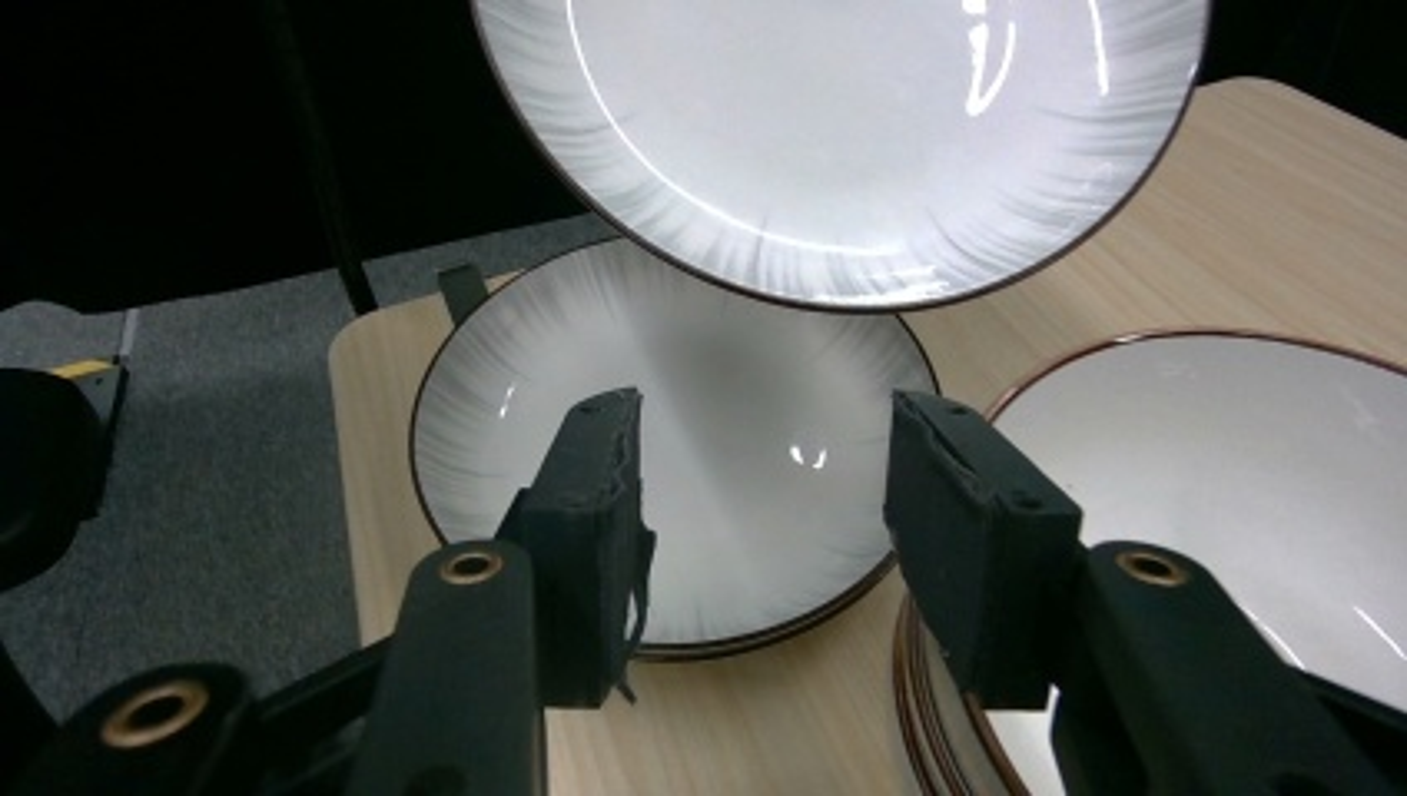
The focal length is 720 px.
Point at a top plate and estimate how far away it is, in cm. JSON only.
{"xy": [851, 157], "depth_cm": 19.3}
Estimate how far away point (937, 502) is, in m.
0.082
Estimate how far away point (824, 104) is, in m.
0.195
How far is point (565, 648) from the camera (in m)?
0.074
